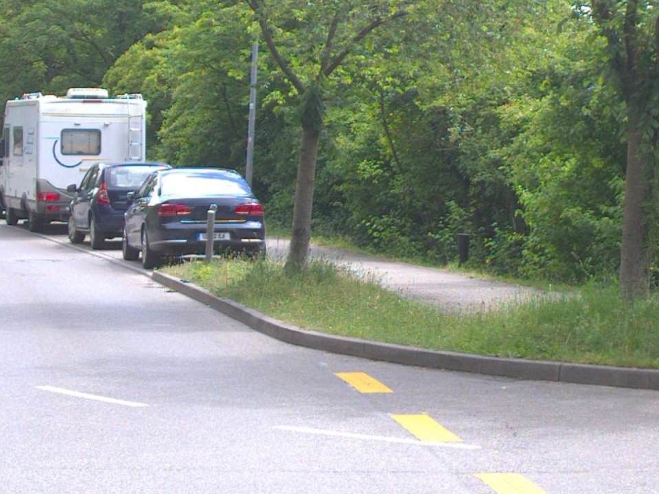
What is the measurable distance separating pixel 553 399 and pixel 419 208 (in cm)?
2643

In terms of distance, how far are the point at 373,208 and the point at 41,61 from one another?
30.2m

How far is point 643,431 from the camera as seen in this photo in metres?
14.8

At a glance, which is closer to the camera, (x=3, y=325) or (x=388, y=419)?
(x=388, y=419)

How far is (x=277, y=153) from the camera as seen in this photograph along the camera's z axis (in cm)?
5273

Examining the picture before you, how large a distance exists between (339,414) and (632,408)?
2074mm

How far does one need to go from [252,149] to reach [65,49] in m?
19.8

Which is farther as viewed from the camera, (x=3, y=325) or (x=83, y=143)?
(x=83, y=143)

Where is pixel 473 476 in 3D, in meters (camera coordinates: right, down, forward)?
(0.77, 1.22, 12.64)

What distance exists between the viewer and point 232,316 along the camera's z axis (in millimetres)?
24817

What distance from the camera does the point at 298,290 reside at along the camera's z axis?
25.9 meters

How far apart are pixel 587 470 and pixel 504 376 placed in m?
5.36

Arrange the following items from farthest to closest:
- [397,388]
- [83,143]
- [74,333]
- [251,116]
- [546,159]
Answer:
[251,116]
[83,143]
[546,159]
[74,333]
[397,388]

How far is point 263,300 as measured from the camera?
25.1 m

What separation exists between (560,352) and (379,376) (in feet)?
4.72

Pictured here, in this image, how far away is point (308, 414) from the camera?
1550 centimetres

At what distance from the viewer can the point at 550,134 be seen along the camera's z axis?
30.7 metres

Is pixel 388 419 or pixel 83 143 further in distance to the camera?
pixel 83 143

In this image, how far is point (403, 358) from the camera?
19292mm

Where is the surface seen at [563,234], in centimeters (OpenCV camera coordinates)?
(299, -16, 3028)

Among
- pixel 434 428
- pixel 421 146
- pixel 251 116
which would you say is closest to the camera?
pixel 434 428

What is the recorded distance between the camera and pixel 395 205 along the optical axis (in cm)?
4493

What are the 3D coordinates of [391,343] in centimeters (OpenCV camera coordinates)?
(52, 80, 1977)
